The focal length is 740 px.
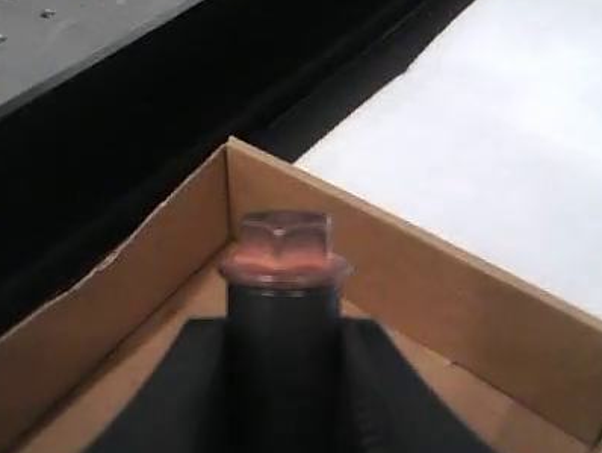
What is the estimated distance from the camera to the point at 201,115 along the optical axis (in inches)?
13.84

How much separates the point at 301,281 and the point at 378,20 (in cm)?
33.8

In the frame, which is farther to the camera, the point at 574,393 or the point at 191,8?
the point at 191,8

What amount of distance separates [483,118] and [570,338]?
0.479 feet

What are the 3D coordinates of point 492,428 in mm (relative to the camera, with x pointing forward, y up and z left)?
(241, -62, -59)

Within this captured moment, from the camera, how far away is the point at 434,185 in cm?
31.1

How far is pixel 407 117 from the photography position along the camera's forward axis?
0.34 m

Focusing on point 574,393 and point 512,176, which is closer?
point 574,393

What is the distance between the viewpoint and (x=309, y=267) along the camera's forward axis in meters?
0.10

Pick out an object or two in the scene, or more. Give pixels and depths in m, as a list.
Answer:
- copper-coloured hex-head bolt (283,247): 0.106 m
- short black cylindrical sleeve (283,362): 0.103 m

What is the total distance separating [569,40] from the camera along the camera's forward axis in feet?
1.24

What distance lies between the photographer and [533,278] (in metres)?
0.28

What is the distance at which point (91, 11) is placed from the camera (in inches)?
11.93

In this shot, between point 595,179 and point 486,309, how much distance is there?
11.4 centimetres

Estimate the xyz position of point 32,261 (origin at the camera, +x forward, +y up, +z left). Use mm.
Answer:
(297, -14, 107)

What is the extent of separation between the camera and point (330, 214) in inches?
9.69

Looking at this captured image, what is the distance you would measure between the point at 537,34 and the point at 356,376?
0.33 meters

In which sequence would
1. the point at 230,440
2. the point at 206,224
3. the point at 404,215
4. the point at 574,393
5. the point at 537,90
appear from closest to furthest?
1. the point at 230,440
2. the point at 574,393
3. the point at 206,224
4. the point at 404,215
5. the point at 537,90
